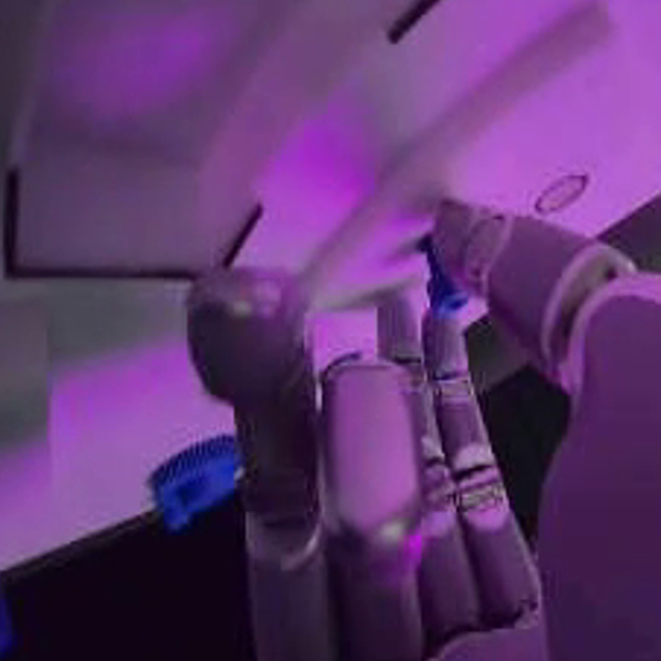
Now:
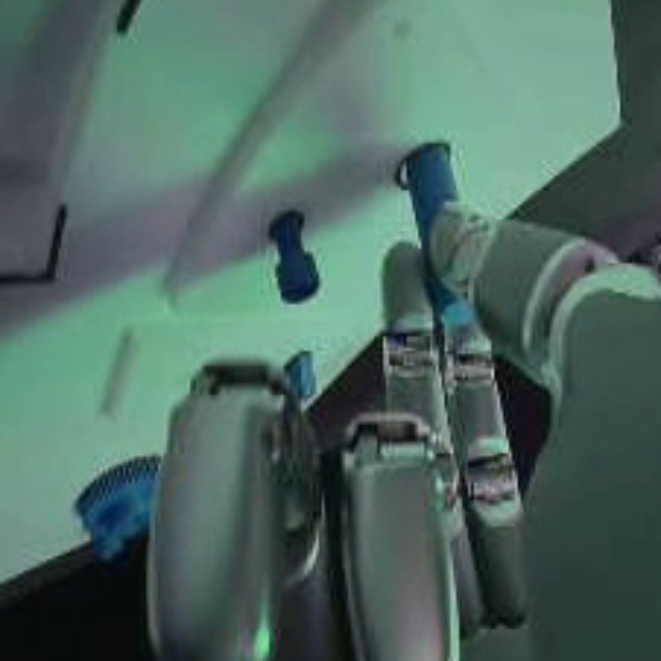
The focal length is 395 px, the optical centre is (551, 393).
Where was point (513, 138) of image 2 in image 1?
[626, 170]
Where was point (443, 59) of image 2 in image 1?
[596, 102]
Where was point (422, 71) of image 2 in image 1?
[578, 111]
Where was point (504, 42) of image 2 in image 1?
[647, 91]
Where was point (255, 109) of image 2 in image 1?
[432, 129]
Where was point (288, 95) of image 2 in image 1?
[465, 119]
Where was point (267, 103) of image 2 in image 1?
[444, 125]
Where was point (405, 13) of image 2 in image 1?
[581, 60]
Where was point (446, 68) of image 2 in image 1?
[596, 110]
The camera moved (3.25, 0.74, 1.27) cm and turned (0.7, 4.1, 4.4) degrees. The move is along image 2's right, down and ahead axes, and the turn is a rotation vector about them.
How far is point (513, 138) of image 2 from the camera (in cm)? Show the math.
In image 1: (626, 170)
Lens distortion: too large to triangulate
Estimated depth ≈ 15.8 cm
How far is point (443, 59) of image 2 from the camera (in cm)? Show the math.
In image 1: (596, 102)
Lens distortion: too large to triangulate
Estimated depth ≈ 9.8 cm
